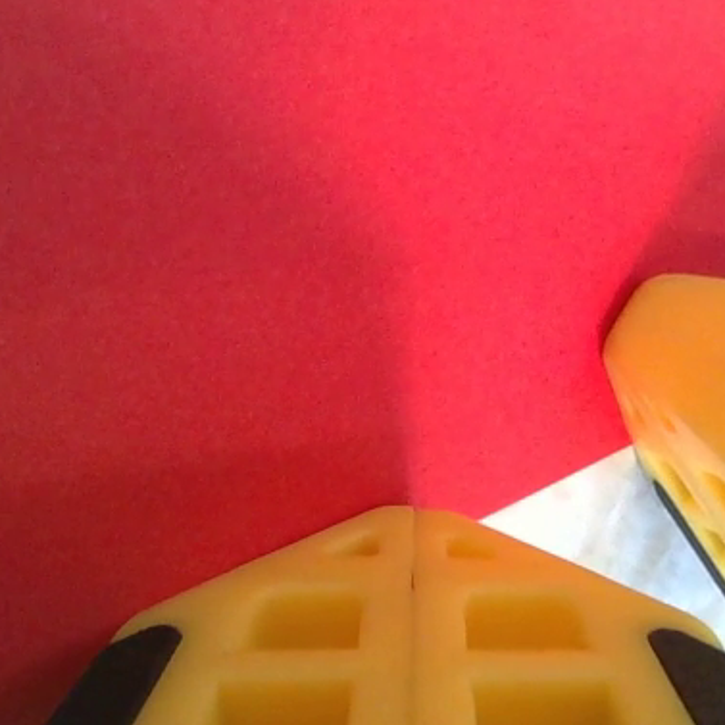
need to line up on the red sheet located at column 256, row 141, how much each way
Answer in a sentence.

To aim the arm at the red sheet located at column 256, row 141, jog it 0.014 metres to the left and 0.053 metres up.

